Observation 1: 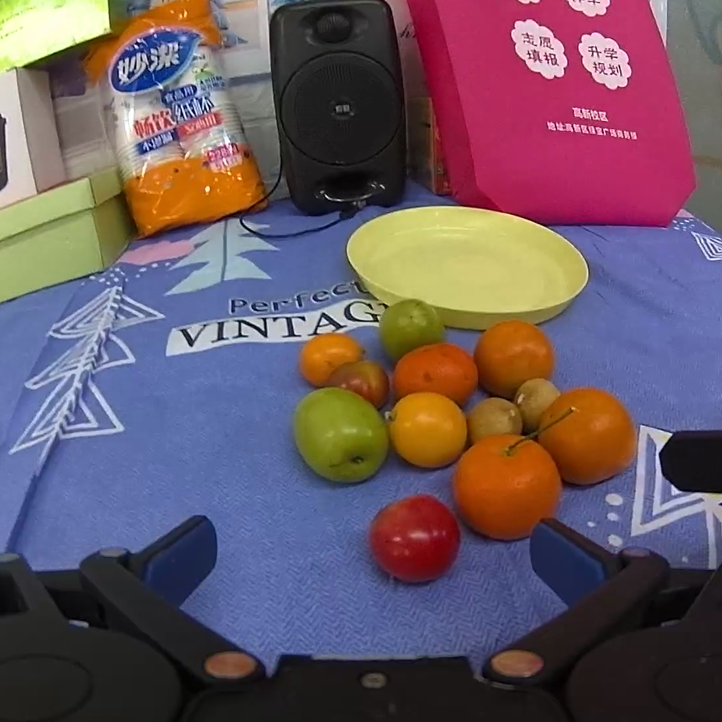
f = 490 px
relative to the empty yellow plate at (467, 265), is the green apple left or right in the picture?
left
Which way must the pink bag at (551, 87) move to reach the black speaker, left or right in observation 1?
left
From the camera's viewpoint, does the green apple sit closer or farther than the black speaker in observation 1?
closer
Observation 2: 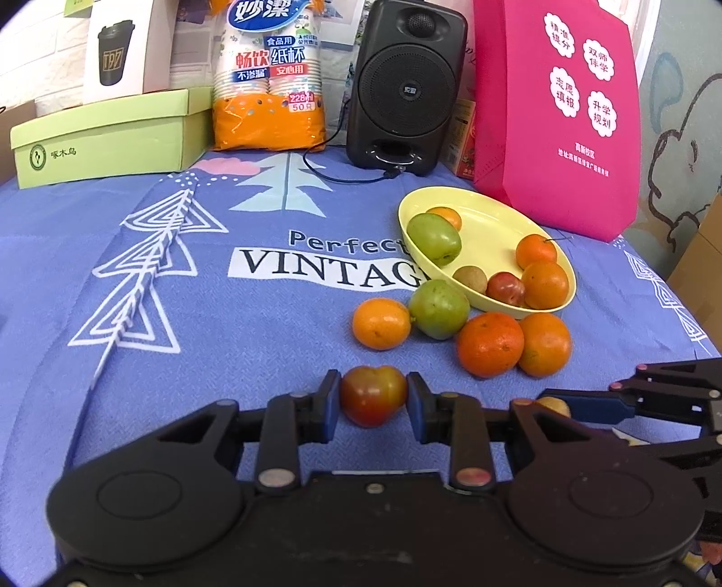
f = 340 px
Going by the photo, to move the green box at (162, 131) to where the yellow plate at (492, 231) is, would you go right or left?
right
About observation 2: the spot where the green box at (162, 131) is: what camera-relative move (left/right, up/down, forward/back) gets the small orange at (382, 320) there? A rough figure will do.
0.23 meters to the left, 0.19 meters up, 0.08 meters forward
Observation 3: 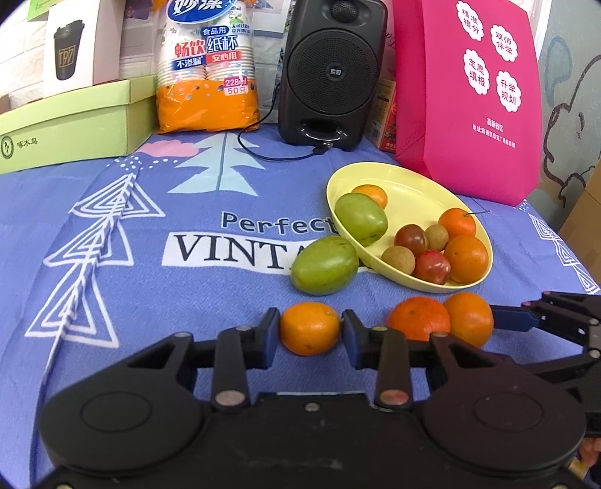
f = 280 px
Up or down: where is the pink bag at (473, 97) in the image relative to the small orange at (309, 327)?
up
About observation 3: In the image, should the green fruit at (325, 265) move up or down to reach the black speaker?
up
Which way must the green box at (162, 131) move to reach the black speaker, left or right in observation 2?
right
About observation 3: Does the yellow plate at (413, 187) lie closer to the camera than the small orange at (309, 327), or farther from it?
farther
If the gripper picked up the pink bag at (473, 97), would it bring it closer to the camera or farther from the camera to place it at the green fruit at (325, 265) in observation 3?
closer
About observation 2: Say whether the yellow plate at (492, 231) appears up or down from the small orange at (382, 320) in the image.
up
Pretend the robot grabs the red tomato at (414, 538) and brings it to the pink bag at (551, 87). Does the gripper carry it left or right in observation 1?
right
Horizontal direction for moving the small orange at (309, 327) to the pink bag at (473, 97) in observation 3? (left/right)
right
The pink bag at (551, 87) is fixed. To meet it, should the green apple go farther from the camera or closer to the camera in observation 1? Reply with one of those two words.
farther
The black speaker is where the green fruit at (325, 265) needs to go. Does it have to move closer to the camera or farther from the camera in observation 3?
farther
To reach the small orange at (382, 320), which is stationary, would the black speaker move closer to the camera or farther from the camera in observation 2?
closer
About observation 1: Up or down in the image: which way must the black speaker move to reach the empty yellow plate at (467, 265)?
down
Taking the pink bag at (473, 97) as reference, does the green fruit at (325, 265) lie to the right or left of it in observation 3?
left
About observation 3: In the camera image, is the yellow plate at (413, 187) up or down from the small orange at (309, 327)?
up
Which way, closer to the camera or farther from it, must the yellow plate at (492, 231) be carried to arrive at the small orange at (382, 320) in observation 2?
closer
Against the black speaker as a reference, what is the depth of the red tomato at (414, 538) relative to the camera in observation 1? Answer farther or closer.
closer
